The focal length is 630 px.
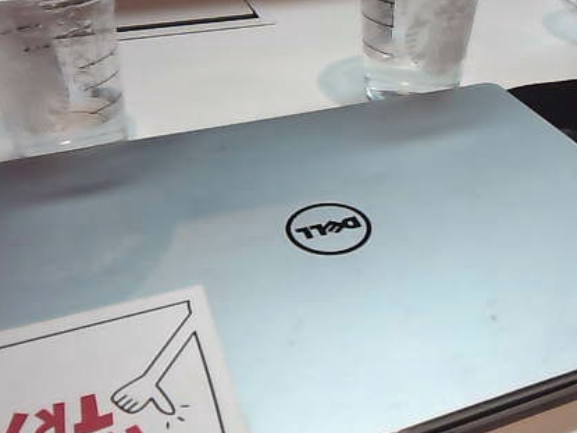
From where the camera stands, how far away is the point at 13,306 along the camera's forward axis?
0.864 ft

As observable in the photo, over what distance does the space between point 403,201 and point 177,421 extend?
157 millimetres

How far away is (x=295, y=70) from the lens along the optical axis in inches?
19.32

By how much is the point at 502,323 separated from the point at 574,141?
7.45 inches

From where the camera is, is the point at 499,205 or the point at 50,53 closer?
the point at 499,205

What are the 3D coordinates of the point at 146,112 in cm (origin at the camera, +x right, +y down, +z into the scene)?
(-9.3, -6.9, 44.0)

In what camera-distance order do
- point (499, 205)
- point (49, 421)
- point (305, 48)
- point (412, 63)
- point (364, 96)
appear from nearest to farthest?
point (49, 421) < point (499, 205) < point (412, 63) < point (364, 96) < point (305, 48)

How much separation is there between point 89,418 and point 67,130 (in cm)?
18.7

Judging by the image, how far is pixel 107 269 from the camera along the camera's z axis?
0.280 meters

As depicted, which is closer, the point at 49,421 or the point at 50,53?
the point at 49,421

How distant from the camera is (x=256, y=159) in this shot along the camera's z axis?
35.0 centimetres

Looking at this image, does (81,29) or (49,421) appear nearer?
(49,421)

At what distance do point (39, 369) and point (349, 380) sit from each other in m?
0.112

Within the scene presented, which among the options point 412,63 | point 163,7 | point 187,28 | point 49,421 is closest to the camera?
point 49,421

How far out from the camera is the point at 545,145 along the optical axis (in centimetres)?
35.2

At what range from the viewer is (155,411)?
0.218 meters

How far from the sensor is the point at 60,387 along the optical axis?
9.00 inches

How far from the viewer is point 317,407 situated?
0.708 feet

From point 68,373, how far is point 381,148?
203 millimetres

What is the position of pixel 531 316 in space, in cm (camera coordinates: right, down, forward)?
(9.8, 4.0, 24.5)

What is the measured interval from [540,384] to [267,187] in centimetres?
16.7

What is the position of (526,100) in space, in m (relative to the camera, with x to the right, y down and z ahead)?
(0.165, -0.080, 0.431)

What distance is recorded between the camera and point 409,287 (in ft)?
0.860
